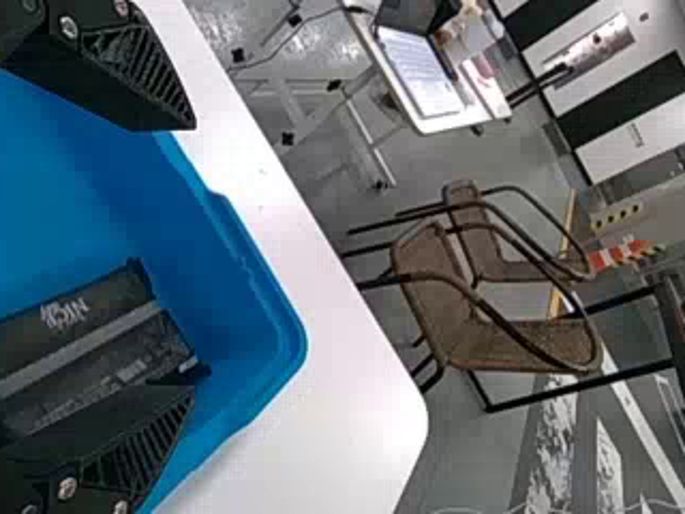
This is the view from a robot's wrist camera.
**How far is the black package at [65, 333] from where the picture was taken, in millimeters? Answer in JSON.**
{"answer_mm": 237}

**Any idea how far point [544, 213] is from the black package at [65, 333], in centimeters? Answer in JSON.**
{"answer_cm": 200.6}

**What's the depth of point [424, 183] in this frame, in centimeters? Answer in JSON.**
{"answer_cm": 281.4}

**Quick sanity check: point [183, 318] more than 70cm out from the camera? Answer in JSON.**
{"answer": false}

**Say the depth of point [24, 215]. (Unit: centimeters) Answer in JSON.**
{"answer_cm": 27.8}

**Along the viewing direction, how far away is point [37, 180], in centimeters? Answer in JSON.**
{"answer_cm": 29.2}

